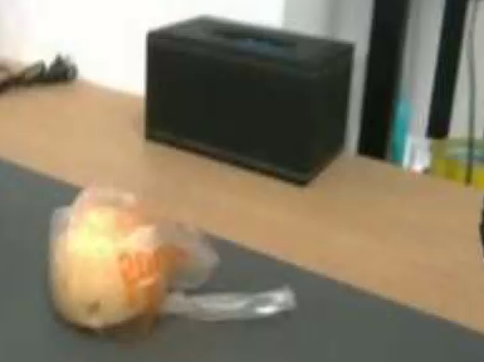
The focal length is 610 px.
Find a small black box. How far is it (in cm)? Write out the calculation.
Position in the image: (245, 94)
Endpoints: (147, 79), (346, 117)
Span in pixels = √((346 - 147)² + (117 - 79)²) = 203 px
Real span ≈ 22.1 cm
Depth = focal length × real span / span in pixels = 610 × 22.1 / 203 = 66.4 cm
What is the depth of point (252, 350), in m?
0.409
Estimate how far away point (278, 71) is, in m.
0.606
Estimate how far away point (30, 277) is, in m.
0.473
